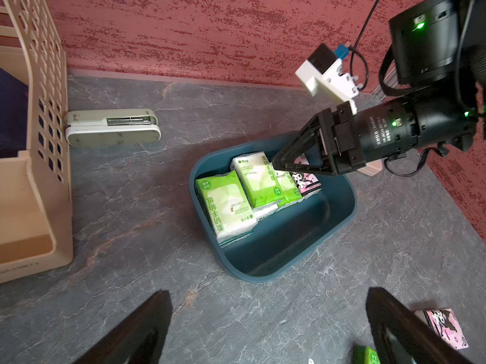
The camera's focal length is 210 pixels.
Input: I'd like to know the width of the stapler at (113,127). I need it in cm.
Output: 4.6 cm
